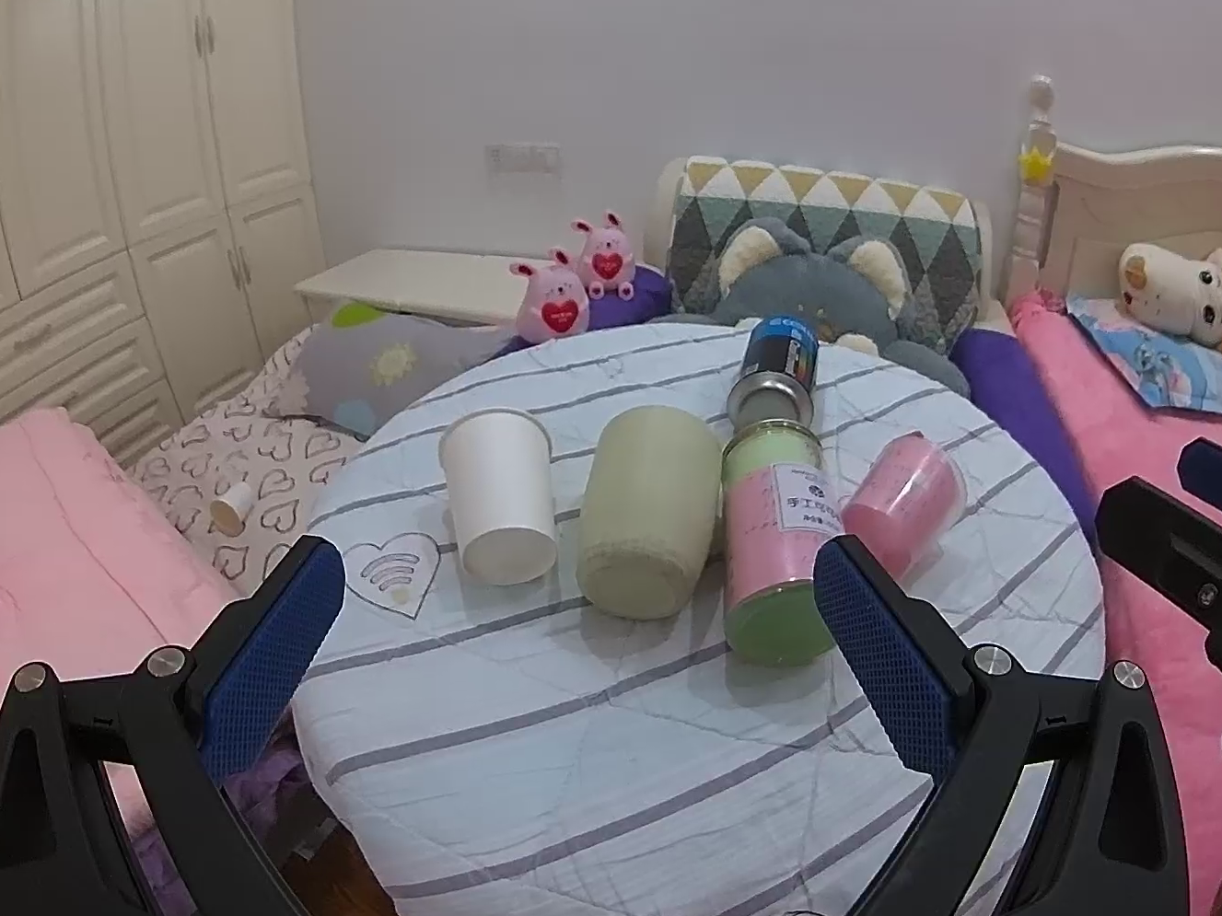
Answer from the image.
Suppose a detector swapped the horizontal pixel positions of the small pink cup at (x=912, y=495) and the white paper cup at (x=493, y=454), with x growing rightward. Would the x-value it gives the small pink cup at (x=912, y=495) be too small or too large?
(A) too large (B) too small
(B) too small
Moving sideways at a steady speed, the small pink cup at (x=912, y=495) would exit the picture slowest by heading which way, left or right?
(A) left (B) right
(A) left
